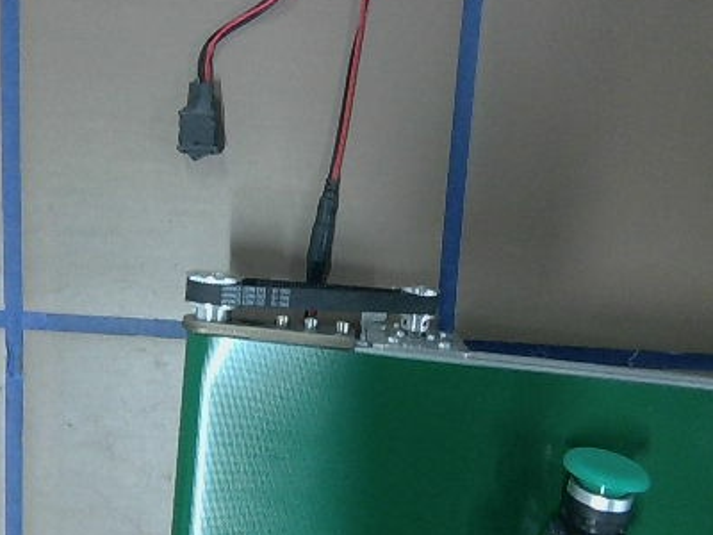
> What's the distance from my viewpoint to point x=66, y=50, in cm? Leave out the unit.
44.1
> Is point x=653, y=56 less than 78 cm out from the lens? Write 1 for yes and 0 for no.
1
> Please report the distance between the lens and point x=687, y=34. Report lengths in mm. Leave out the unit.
446
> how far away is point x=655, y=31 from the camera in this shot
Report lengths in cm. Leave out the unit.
44.5
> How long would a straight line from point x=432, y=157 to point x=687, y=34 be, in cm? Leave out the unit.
14.7
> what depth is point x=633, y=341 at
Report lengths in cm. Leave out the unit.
46.2
